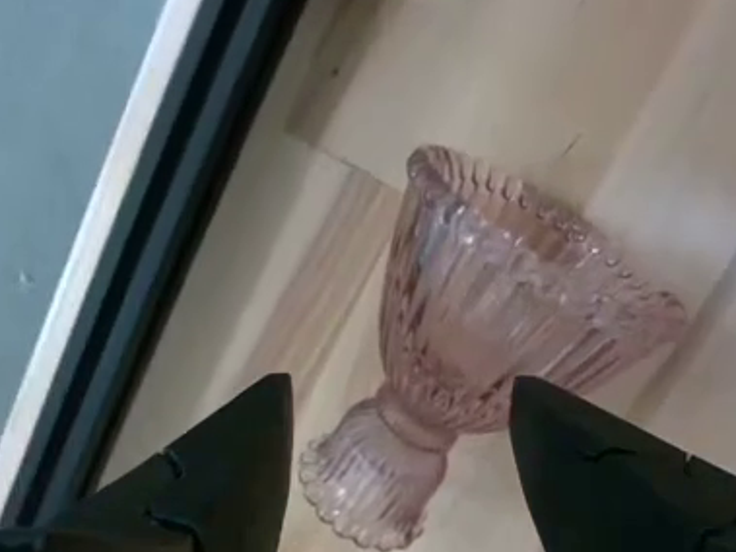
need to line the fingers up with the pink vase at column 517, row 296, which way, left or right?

right

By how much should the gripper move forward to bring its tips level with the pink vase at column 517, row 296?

0.029m

